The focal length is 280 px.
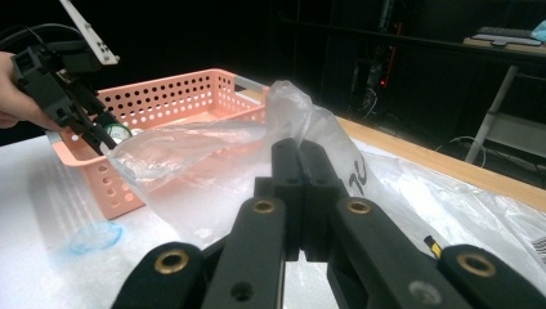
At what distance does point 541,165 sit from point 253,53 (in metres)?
1.526

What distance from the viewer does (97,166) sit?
0.895ft

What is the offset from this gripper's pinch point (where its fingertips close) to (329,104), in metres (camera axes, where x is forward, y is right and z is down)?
(1.580, 0.333, -0.305)

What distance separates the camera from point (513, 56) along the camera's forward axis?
0.796 m

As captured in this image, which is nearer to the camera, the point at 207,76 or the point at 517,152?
the point at 207,76

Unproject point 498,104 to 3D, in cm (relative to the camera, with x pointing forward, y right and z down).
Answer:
(131.1, 106.9, -23.3)

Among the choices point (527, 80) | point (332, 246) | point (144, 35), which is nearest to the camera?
point (332, 246)

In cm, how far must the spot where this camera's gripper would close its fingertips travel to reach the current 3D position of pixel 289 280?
17.2

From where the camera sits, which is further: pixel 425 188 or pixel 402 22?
pixel 402 22

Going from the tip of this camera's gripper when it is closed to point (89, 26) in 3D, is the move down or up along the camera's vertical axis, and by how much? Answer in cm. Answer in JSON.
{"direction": "up", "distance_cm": 14.7}

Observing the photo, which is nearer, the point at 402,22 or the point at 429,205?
the point at 429,205

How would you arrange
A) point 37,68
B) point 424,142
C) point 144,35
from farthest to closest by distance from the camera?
1. point 424,142
2. point 144,35
3. point 37,68

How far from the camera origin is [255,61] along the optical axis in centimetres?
144.9

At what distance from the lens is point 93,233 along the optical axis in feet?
0.969

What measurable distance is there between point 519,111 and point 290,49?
1.114 m

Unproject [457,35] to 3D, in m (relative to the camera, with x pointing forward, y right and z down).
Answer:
(1.521, 1.015, -0.651)

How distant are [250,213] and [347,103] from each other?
1.783 metres

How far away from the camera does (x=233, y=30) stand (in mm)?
1293

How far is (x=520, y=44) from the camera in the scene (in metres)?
0.918

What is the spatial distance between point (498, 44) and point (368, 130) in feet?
2.482

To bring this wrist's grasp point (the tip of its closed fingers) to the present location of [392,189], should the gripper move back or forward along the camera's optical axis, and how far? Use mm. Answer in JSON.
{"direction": "forward", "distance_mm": 238}

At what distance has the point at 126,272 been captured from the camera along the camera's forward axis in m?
0.256

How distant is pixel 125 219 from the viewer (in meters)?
0.314

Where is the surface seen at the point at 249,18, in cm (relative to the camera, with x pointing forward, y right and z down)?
(133.9, -11.2, -65.1)

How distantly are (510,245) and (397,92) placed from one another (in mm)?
1761

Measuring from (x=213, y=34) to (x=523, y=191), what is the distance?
1.176 m

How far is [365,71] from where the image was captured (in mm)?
1831
